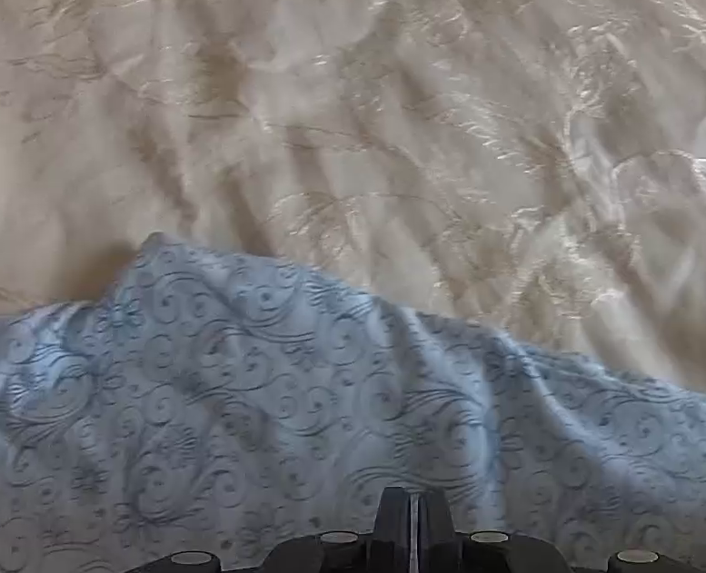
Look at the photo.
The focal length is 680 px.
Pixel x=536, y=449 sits 9 inches from the camera.
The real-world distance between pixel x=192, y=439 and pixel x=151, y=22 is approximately 8 inches.
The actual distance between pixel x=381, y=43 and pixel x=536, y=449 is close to 8 inches.
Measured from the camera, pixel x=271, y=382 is 9 inches away.
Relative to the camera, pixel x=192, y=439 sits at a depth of 9 inches.
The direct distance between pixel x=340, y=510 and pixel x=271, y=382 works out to 2 inches.
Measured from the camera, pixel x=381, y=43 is 12 inches away.
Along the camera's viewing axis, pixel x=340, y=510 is 8 inches out.
